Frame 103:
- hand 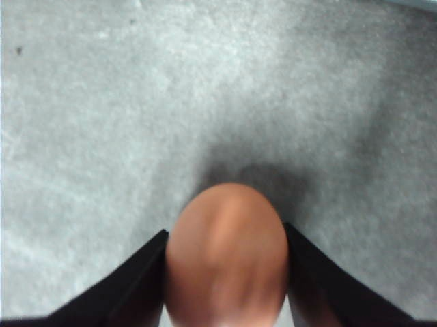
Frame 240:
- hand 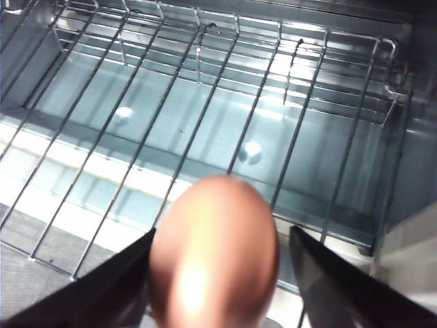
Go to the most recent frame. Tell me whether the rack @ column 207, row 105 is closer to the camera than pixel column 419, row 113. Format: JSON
{"answer": false}
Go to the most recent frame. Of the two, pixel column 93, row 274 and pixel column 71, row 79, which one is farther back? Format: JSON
{"answer": "pixel column 71, row 79"}
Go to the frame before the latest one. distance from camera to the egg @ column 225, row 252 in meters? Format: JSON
{"answer_m": 0.086}
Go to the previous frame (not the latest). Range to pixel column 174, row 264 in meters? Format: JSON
{"answer_m": 0.091}
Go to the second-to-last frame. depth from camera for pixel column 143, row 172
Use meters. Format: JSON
{"answer_m": 0.134}
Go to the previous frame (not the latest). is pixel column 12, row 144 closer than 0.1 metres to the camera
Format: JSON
{"answer": false}
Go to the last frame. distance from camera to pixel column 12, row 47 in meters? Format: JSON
{"answer_m": 0.224}
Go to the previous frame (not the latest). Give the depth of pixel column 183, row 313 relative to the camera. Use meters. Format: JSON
{"answer_m": 0.087}
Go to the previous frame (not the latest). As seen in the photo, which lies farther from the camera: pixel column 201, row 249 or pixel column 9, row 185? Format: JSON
{"answer": "pixel column 9, row 185"}
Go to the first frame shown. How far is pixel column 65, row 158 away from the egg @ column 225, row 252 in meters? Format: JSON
{"answer_m": 0.095}
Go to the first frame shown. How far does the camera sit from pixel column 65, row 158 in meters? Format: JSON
{"answer_m": 0.141}
